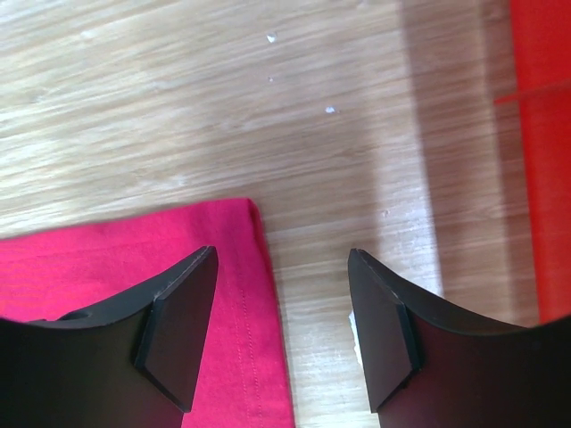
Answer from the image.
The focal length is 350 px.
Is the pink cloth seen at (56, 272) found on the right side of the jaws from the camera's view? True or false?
False
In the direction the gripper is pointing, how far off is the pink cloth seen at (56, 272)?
Roughly 0.3 in.
